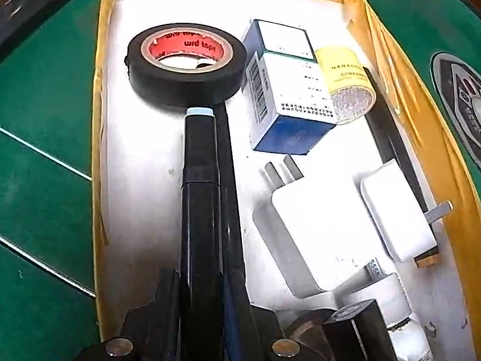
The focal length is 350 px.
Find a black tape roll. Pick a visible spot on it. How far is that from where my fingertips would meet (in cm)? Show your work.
Where the fingertips would meet: at (197, 279), depth ≈ 13.1 cm
Black tape roll: at (208, 84), depth ≈ 15.4 cm
Forward = object depth - fingertip depth = 15.4 - 13.1 = 2.3 cm
Right of the fingertips ≈ 0.5 cm
Down from the fingertips ≈ -8.2 cm
Distance = √(forward² + right² + down²) = √(2.3² + 0.5² + (-8.2)²) = 8.5 cm
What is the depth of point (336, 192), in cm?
15.2
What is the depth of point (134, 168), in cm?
15.6
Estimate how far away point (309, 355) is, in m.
0.07
